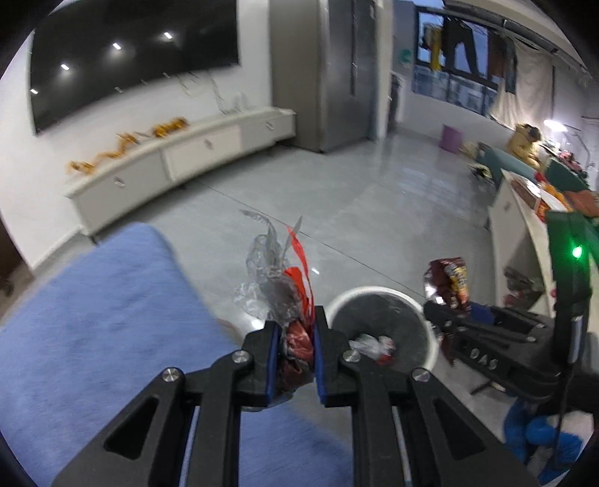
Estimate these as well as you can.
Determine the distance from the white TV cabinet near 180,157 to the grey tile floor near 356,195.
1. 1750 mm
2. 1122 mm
2
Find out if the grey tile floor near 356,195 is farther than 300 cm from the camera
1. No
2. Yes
1
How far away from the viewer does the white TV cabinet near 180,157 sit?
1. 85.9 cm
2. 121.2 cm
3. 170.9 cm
2
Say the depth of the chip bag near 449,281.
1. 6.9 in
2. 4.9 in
1
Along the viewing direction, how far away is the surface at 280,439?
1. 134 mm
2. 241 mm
1
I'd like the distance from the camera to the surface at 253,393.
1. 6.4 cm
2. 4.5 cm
1
